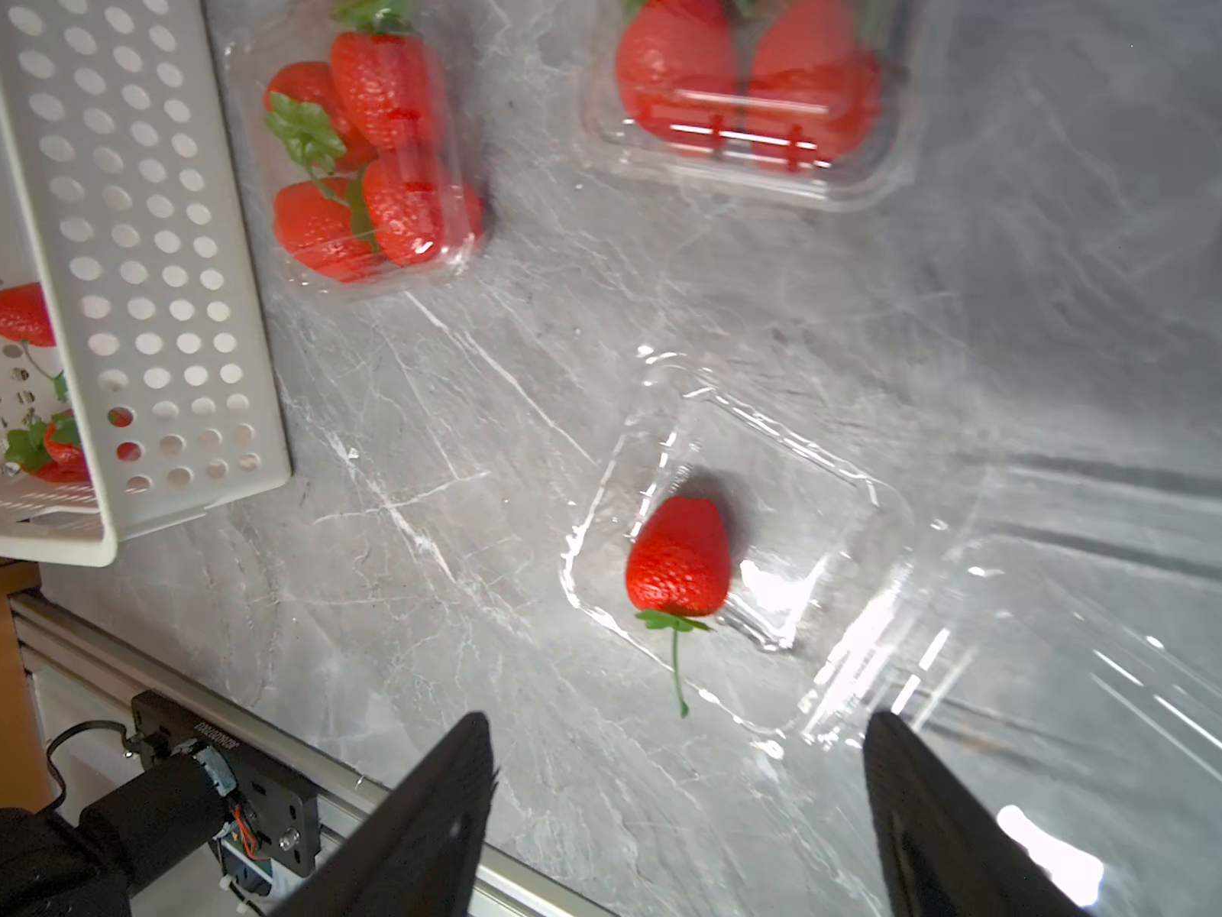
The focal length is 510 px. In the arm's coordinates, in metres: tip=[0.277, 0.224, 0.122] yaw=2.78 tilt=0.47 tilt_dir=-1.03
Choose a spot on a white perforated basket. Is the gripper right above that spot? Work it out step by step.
White perforated basket: pixel (101, 208)
Going straight down, the gripper lands at: (789, 540)
Offset right in the image ≈ -0.294 m
Offset up in the image ≈ 0.121 m
Image right, in the arm's axes = (cos(yaw), sin(yaw)) = (cos(2.78), sin(2.78)) = (-0.935, 0.354)
Image up, in the arm's axes = (-sin(yaw), cos(yaw)) = (-0.354, -0.935)
Move = offset right × image right + offset up × image up = -0.294 × (-0.935, 0.354) + 0.121 × (-0.354, -0.935) = (0.232, -0.217) m
Target = tip + move = (0.277, 0.224) + (0.232, -0.217) = (0.509, 0.007) m
Distance to move = √(0.232² + (-0.217)²) = 0.318 m
Lined up (within 0.02 m)? 0.318 ≥ 0.02, so no
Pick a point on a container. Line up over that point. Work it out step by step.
Container: pixel (748, 97)
Going straight down, the gripper lands at: (789, 540)
Offset right in the image ≈ -0.011 m
Offset up in the image ≈ 0.130 m
Image right, in the arm's axes = (cos(yaw), sin(yaw)) = (cos(2.78), sin(2.78)) = (-0.935, 0.354)
Image up, in the arm's axes = (-sin(yaw), cos(yaw)) = (-0.354, -0.935)
Move = offset right × image right + offset up × image up = -0.011 × (-0.935, 0.354) + 0.130 × (-0.354, -0.935) = (-0.036, -0.125) m
Target = tip + move = (0.277, 0.224) + (-0.036, -0.125) = (0.241, 0.099) m
Distance to move = √((-0.036)² + (-0.125)²) = 0.130 m
Lined up to begin with (within 0.02 m)? 0.130 ≥ 0.02, so no
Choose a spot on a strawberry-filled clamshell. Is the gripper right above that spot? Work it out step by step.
Strawberry-filled clamshell: pixel (345, 74)
Going straight down, the gripper lands at: (789, 540)
Offset right in the image ≈ -0.157 m
Offset up in the image ≈ 0.155 m
Image right, in the arm's axes = (cos(yaw), sin(yaw)) = (cos(2.78), sin(2.78)) = (-0.935, 0.354)
Image up, in the arm's axes = (-sin(yaw), cos(yaw)) = (-0.354, -0.935)
Move = offset right × image right + offset up × image up = -0.157 × (-0.935, 0.354) + 0.155 × (-0.354, -0.935) = (0.092, -0.201) m
Target = tip + move = (0.277, 0.224) + (0.092, -0.201) = (0.369, 0.023) m
Distance to move = √(0.092² + (-0.201)²) = 0.221 m
Lined up (within 0.02 m)? 0.221 ≥ 0.02, so no
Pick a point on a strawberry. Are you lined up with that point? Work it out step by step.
Strawberry: pixel (676, 68)
Going straight down, the gripper lands at: (789, 540)
Offset right in the image ≈ -0.031 m
Offset up in the image ≈ 0.139 m
Image right, in the arm's axes = (cos(yaw), sin(yaw)) = (cos(2.78), sin(2.78)) = (-0.935, 0.354)
Image up, in the arm's axes = (-sin(yaw), cos(yaw)) = (-0.354, -0.935)
Move = offset right × image right + offset up × image up = -0.031 × (-0.935, 0.354) + 0.139 × (-0.354, -0.935) = (-0.020, -0.141) m
Target = tip + move = (0.277, 0.224) + (-0.020, -0.141) = (0.257, 0.083) m
Distance to move = √((-0.020)² + (-0.141)²) = 0.142 m
Lined up (within 0.02 m)? 0.142 ≥ 0.02, so no
